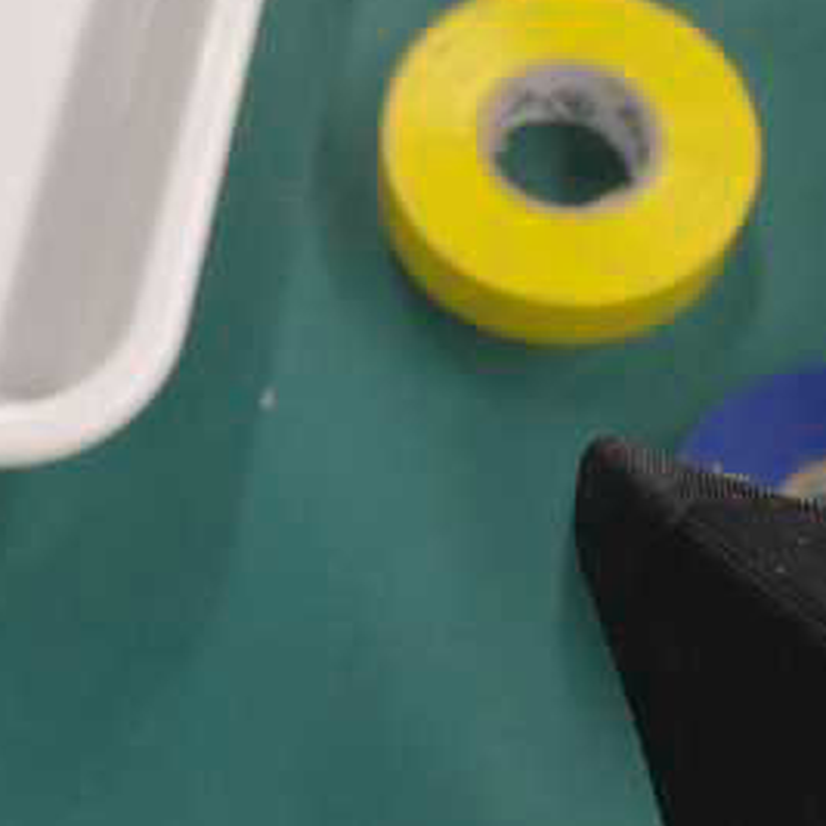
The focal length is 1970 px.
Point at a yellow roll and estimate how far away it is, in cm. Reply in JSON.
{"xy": [555, 51], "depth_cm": 39.7}
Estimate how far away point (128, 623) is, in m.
0.368
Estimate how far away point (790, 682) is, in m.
0.118
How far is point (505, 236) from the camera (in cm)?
38.0
